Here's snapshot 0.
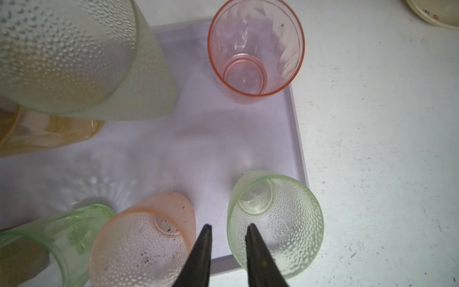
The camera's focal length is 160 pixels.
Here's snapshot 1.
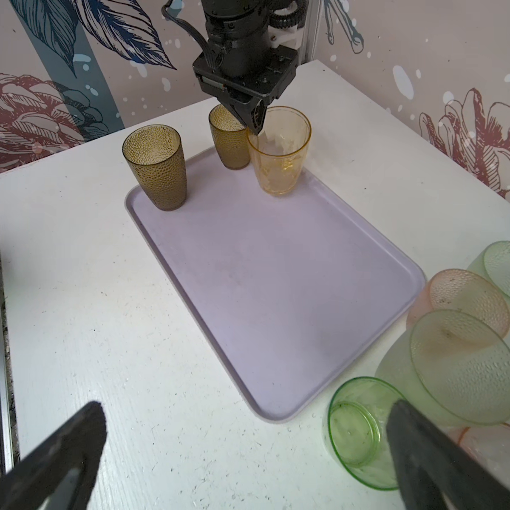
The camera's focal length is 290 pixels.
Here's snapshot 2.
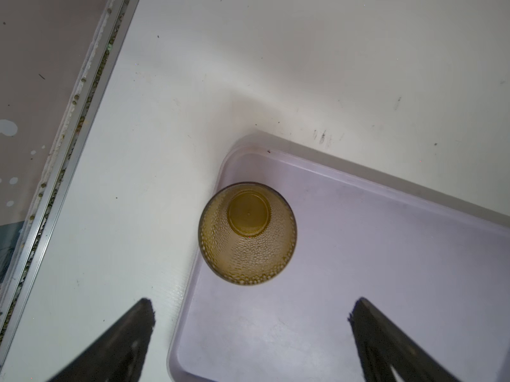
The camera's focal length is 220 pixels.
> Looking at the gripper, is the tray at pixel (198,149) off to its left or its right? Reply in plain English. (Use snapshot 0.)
It's left for the tray at pixel (198,149).
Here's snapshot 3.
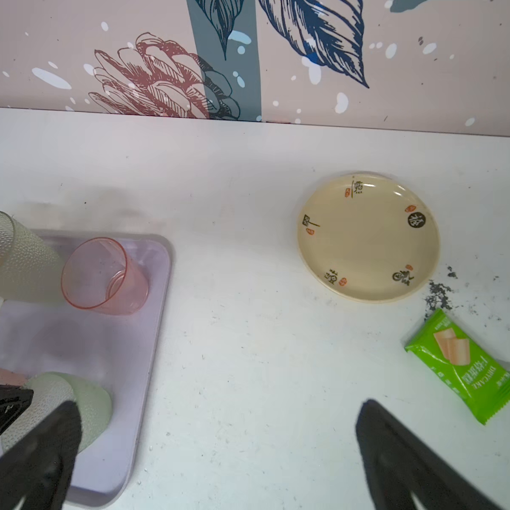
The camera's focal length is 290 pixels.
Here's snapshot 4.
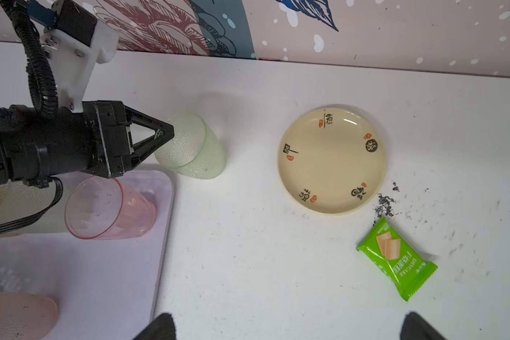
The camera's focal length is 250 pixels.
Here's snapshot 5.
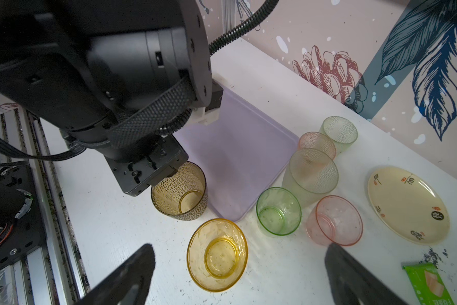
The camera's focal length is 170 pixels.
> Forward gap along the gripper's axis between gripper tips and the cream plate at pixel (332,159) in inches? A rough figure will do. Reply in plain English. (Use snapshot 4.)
About 11 inches along the axis.
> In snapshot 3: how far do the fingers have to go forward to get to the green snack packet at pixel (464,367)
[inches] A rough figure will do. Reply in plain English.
5 inches forward.
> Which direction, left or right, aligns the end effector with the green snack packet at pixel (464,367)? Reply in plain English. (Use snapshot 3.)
Looks like right.
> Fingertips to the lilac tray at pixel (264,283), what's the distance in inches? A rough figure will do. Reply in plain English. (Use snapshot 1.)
About 11 inches from the lilac tray at pixel (264,283).
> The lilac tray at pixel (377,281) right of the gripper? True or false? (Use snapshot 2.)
true
